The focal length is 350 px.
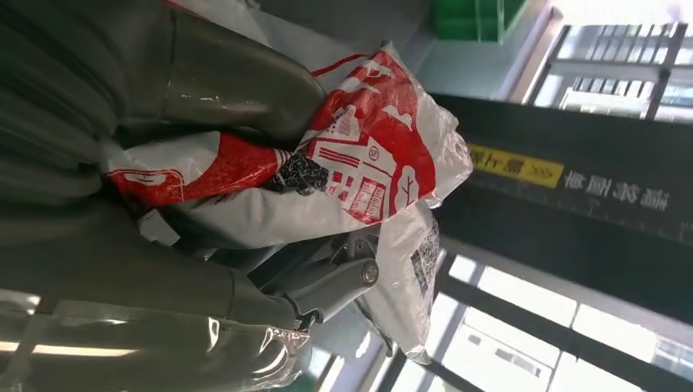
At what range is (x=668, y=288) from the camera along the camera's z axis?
0.21 m

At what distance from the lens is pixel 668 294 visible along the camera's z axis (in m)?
0.21

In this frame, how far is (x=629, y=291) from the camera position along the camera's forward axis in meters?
0.22

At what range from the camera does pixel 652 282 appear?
21.5cm

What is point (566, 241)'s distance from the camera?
0.25 metres

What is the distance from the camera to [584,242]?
24.2 cm

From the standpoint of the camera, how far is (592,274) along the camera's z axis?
0.757 feet
